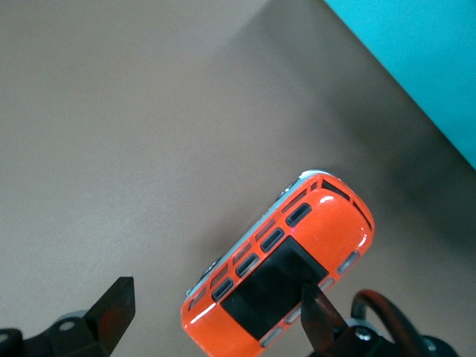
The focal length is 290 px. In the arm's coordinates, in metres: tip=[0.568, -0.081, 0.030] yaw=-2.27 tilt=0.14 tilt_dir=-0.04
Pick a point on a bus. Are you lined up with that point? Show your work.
Bus: pixel (279, 276)
Spot straight below the gripper: (220, 284)
Gap right in the image ≈ 0.033 m
Gap up in the image ≈ 0.008 m
Image right, in the arm's axes = (cos(yaw), sin(yaw)) = (cos(-2.27), sin(-2.27)) = (-0.644, -0.765)
Image up, in the arm's axes = (-sin(yaw), cos(yaw)) = (0.765, -0.644)
Move = gap right * image right + gap up * image up = 0.033 * (-0.644, -0.765) + 0.008 * (0.765, -0.644) = (-0.015, -0.030) m
Target = tip + move = (0.568, -0.081) + (-0.015, -0.030) = (0.553, -0.111) m
Distance to move = sqrt((-0.015)^2 + (-0.030)^2) = 0.034 m
Lined up (within 0.02 m)? 0.034 >= 0.02, so no
